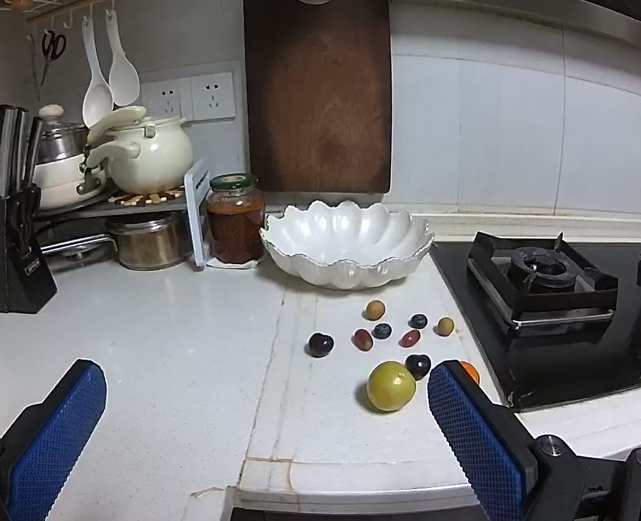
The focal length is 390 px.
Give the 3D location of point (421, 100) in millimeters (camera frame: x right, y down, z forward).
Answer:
(204, -305, 699)

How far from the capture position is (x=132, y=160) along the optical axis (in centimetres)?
58.2

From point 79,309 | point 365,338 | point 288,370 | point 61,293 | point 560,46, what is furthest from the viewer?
point 560,46

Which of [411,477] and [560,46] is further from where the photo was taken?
[560,46]

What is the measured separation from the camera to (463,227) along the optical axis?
2.597 feet

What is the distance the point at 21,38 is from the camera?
521 mm

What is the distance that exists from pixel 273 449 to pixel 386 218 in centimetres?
51.6

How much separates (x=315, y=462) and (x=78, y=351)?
0.34 m

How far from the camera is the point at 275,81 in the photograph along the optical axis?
662 mm

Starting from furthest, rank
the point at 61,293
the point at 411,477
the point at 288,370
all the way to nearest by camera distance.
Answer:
the point at 61,293 > the point at 288,370 > the point at 411,477

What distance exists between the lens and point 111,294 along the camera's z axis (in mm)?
575

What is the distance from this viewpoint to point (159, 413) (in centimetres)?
35.6

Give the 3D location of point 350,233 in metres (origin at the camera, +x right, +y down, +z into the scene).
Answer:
(0.058, -0.052, 0.757)

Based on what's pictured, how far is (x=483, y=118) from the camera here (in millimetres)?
709

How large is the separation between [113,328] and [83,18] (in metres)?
0.56

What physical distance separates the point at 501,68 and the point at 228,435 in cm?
78.2

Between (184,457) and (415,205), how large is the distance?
2.120 ft

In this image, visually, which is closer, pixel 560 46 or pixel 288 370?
pixel 288 370

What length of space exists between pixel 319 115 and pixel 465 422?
670mm

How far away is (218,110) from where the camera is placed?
0.70m

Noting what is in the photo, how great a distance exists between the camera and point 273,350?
18.26 inches

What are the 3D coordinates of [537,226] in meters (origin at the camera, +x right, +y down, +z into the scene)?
(0.494, -0.072, 0.787)
